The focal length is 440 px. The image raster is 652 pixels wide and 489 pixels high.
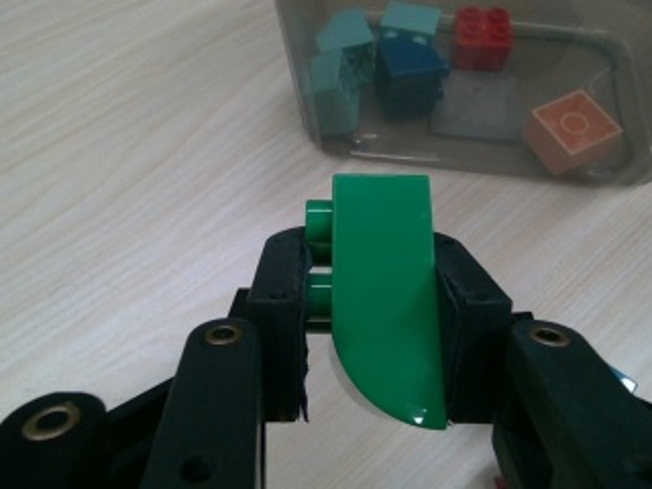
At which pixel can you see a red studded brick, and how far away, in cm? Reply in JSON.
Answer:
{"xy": [483, 33], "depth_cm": 26.5}

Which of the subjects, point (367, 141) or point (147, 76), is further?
point (147, 76)

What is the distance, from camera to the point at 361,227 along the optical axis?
95mm

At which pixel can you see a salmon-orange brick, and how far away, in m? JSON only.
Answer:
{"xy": [575, 129], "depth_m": 0.221}

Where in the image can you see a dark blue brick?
(410,70)

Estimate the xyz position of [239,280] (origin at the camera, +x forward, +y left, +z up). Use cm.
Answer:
(22.3, 4.4, -1.8)

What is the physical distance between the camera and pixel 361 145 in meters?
0.254

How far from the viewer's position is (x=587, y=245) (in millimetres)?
227

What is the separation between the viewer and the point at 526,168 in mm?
243

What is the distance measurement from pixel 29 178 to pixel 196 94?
11.0 centimetres

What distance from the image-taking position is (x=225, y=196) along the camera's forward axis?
0.245 metres

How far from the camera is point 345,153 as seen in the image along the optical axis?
0.836ft

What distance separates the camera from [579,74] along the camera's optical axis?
0.905 feet

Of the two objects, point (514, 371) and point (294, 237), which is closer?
point (514, 371)

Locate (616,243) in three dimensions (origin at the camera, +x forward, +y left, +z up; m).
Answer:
(0.227, -0.149, 0.001)

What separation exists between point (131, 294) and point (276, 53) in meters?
0.181

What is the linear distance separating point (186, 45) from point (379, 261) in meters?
0.272

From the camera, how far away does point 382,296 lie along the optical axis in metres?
0.089

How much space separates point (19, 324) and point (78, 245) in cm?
4.7

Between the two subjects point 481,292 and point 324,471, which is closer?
point 481,292
